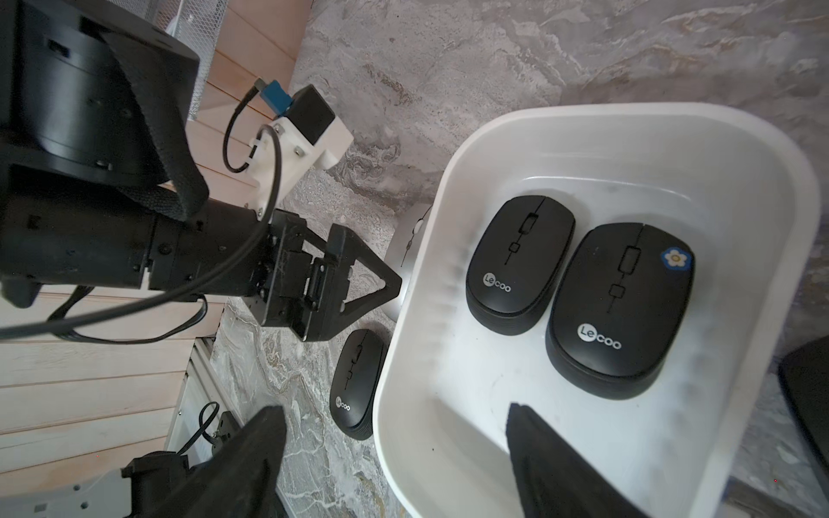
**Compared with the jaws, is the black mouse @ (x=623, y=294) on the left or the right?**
Should be right.

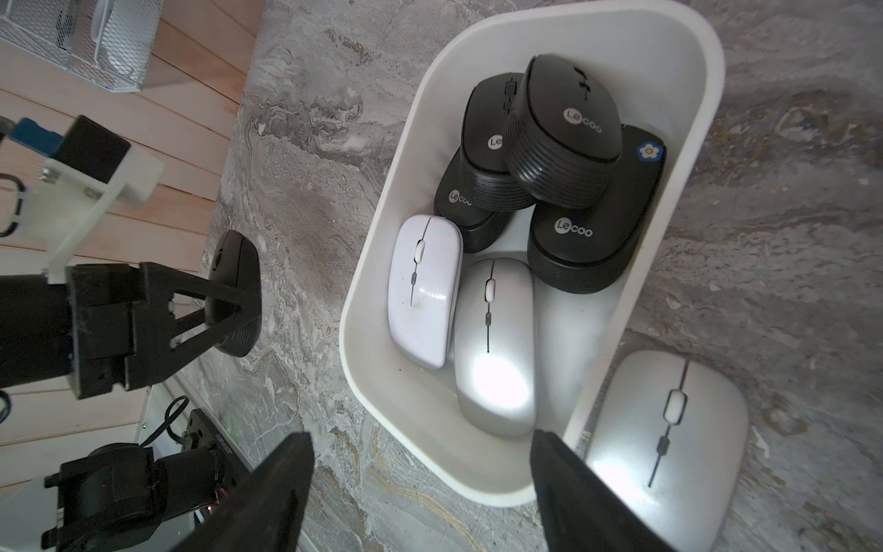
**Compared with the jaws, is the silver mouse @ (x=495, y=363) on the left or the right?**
Should be right.

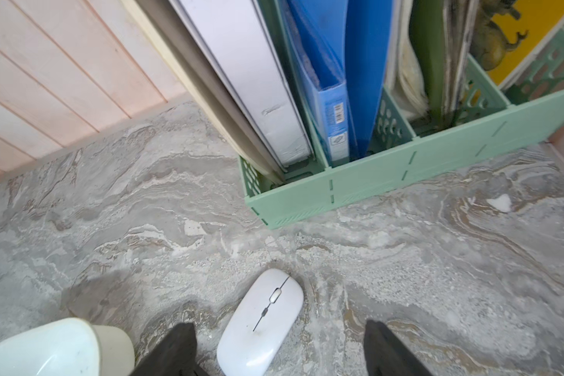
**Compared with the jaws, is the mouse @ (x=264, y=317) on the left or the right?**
Should be left.

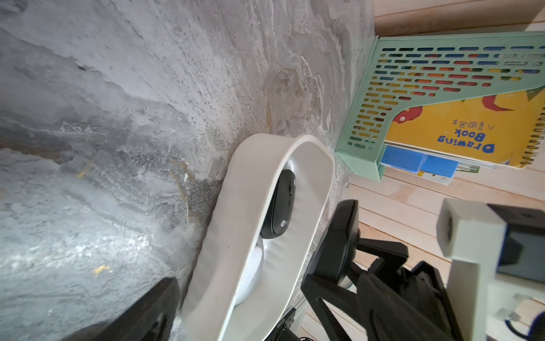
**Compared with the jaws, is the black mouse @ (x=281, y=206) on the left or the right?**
Should be right.

